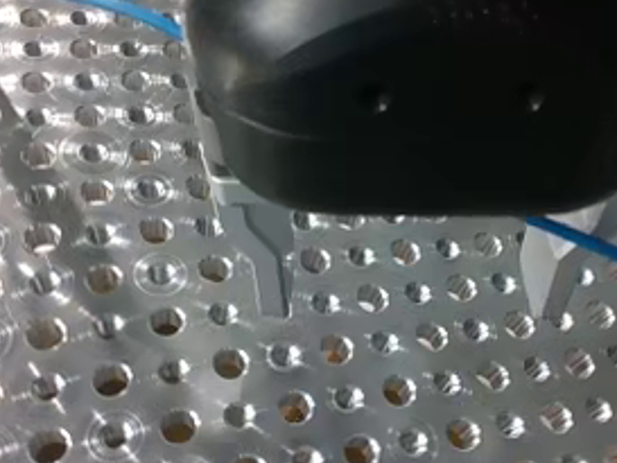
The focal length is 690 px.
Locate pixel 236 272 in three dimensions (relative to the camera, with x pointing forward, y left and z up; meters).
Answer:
(0.192, 0.020, -0.011)

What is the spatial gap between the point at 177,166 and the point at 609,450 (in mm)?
147

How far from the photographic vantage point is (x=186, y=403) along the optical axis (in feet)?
0.56

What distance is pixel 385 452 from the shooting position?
0.17 meters

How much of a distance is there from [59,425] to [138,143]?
8.7 cm

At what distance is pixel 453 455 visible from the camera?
17.3 centimetres

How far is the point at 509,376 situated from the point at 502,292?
0.03 meters

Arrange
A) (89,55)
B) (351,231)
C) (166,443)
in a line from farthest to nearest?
(89,55)
(351,231)
(166,443)

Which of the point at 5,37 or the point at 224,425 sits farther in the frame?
the point at 5,37

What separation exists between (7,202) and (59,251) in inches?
0.83

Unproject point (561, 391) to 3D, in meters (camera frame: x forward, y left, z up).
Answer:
(0.188, -0.072, -0.045)

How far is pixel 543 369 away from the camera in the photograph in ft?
0.63

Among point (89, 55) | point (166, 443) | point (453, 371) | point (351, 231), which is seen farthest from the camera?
point (89, 55)

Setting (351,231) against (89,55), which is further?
(89,55)

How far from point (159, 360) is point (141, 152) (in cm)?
6.8

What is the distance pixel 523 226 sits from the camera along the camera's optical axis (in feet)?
0.72

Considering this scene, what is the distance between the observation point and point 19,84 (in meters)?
0.21

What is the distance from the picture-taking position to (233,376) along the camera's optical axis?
17.8 centimetres

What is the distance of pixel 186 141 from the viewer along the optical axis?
21.5 cm

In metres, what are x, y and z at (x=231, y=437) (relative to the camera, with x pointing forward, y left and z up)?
(0.167, 0.019, -0.050)

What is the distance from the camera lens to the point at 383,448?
17.1cm

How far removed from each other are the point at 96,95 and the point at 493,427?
0.15 metres

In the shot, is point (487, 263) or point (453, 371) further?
point (487, 263)
